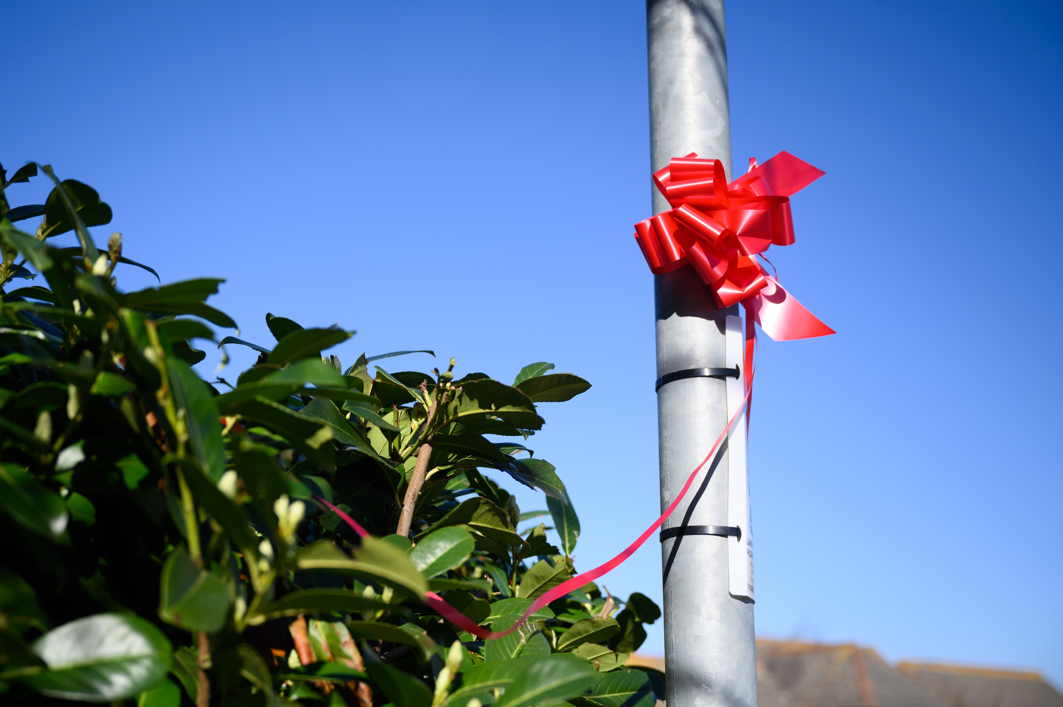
The glossy green leaf at pixel (101, 658) and the black cable tie at pixel (697, 374): which is further from the camera? Return JSON.
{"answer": "black cable tie"}
Camera distance of the plant stem at pixel (418, 468)? Answer in cm. Return JSON.
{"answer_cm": 103.0}
farther from camera: the spot at (687, 235) than the spot at (168, 299)? Return JSON.
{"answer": true}
What's the as-the-crow-flies distance from the spot at (680, 37) to the black cable tie at pixel (697, 374)? Answer in cm. Return JSON.
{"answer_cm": 42.5}
Tell me the distance between the glossy green leaf at pixel (101, 658) and the white paper notice at pixel (737, 470). Answer in cm. Return JSON.
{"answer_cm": 67.6}
From this vantage point, how far off is the white paper notice at pixel (737, 470)? Answer in cm. Return JSON.
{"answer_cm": 106.0}
Would the spot at (734, 232) be more than 80cm from the camera in this shot? Return JSON.
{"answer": true}
I'd like the distance from the camera to the spot at (680, 37). Answer in cm. Return JSON.
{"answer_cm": 117.3}
